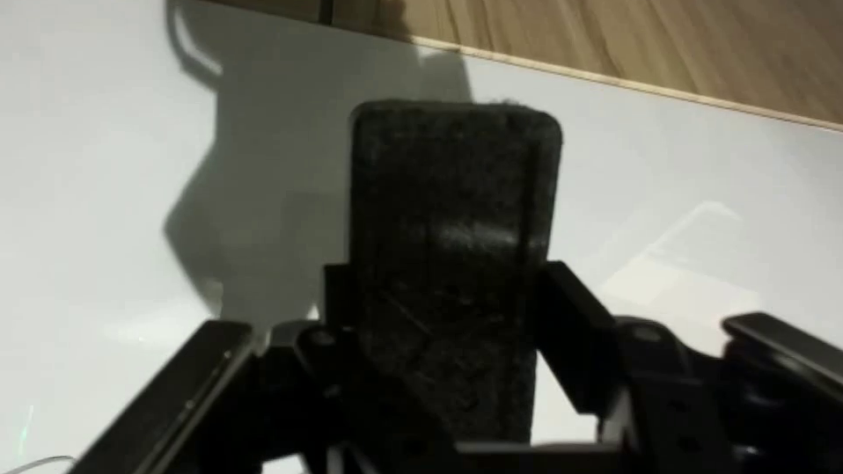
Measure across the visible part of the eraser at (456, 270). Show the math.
Physical size ≈ 4.7 cm
Endpoints: (349, 259), (537, 279)
Size in the image = √((537 - 349)² + (279 - 259)²) = 189 px
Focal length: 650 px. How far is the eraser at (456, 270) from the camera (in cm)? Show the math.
Depth = focal length × physical size / size in the image = 650 × 4.7 / 189 = 16.2 cm
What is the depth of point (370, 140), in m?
0.161
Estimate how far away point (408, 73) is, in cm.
47.6
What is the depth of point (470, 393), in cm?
16.7
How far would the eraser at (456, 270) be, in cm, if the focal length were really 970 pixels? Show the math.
Depth = focal length × physical size / size in the image = 970 × 4.7 / 189 = 24.1 cm
